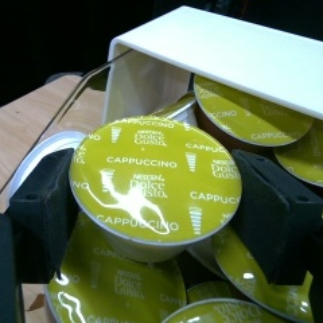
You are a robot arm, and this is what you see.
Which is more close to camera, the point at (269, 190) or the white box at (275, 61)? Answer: the point at (269, 190)
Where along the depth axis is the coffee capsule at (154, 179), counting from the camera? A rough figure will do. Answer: 76 millimetres
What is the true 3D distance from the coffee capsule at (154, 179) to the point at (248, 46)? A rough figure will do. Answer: 95 millimetres
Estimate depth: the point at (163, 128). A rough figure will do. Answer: 90 millimetres
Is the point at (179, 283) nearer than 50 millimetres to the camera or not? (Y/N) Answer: N
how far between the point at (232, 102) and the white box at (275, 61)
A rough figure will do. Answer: 28 millimetres
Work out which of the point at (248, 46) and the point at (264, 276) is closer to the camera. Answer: the point at (264, 276)
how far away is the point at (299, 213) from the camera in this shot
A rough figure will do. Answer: 69 millimetres
